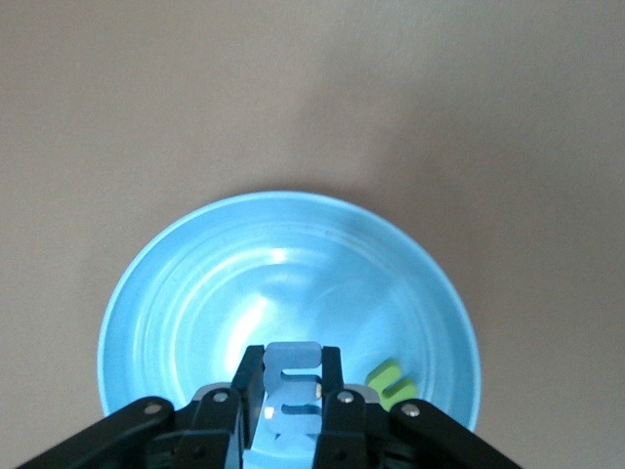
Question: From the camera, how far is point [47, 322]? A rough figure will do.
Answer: 23 centimeters.

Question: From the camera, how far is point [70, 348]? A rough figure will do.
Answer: 23 centimeters.

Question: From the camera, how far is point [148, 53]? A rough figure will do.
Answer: 21 centimeters.

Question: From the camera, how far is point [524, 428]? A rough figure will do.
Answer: 22 centimeters.

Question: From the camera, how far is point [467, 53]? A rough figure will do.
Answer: 19 centimeters.

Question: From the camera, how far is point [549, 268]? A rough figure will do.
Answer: 20 centimeters.

